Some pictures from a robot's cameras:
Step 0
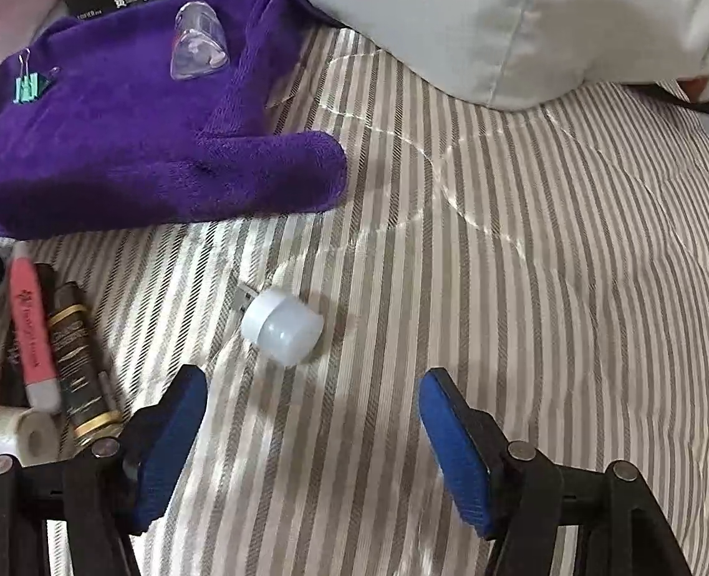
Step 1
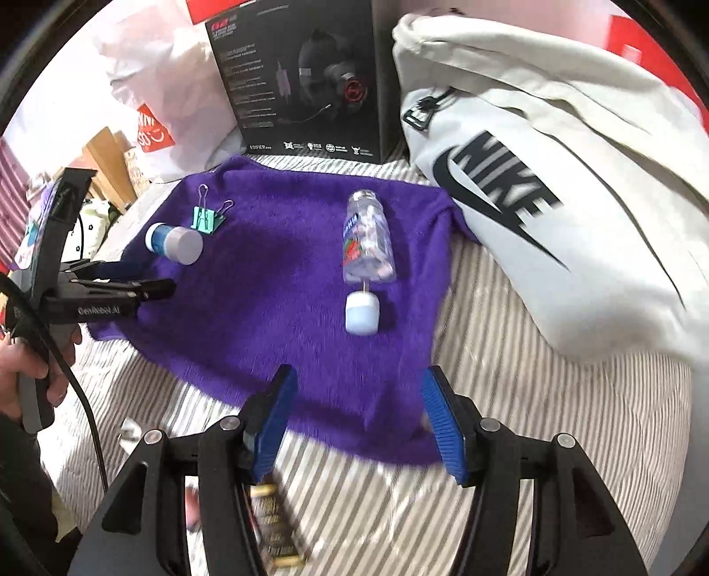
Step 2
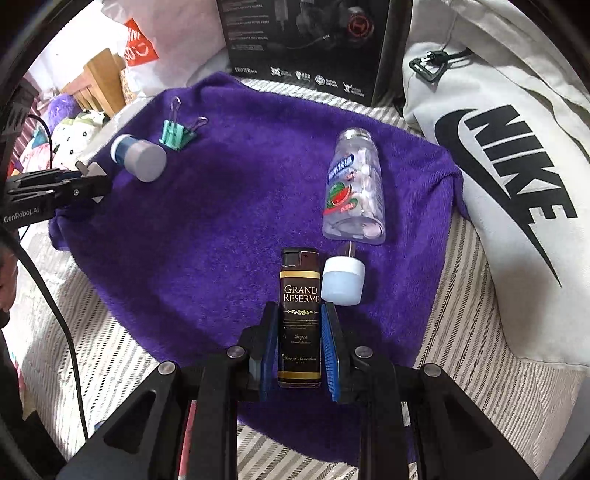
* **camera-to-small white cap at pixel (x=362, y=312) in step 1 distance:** 0.179 m
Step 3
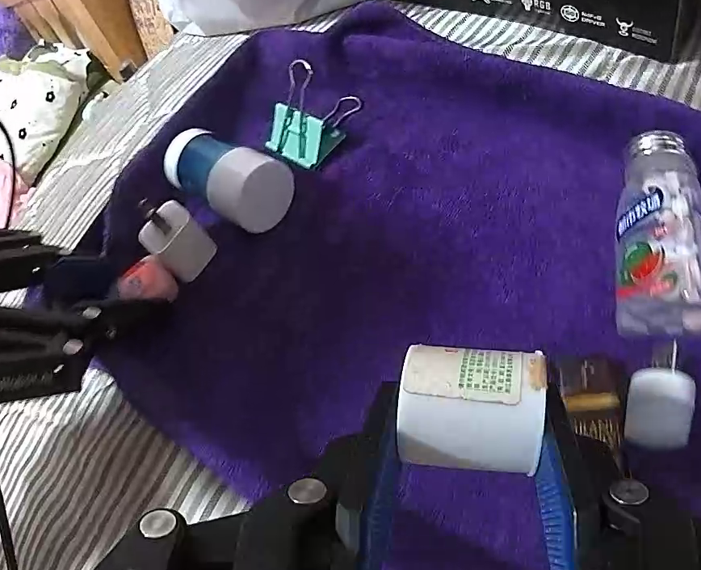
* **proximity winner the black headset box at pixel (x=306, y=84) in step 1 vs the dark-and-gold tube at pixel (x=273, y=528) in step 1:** The dark-and-gold tube
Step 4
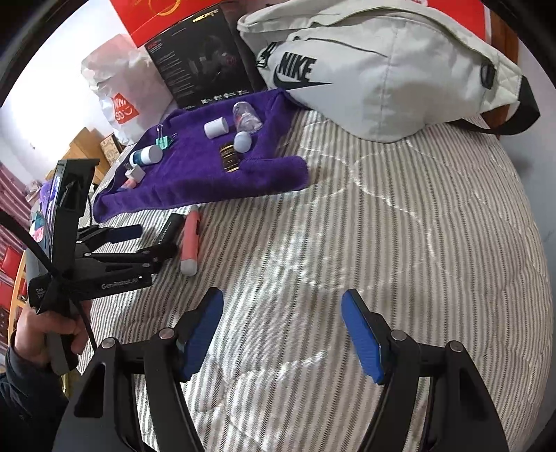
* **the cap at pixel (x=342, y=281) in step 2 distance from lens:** 0.115 m
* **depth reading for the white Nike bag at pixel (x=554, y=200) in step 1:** 0.125 m
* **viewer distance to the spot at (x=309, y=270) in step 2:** 0.125 m
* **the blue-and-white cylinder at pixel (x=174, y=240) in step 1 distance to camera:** 0.217 m
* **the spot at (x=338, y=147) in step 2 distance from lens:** 0.147 m
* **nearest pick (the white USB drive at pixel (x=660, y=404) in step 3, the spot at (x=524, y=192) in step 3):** The white USB drive at pixel (x=660, y=404) in step 3
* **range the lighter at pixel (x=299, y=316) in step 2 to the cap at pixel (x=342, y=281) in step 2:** 0.029 m
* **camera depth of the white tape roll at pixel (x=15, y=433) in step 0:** 0.094 m
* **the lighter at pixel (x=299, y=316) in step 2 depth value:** 0.116 m
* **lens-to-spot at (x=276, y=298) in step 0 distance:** 0.129 m
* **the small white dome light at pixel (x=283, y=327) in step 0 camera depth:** 0.126 m
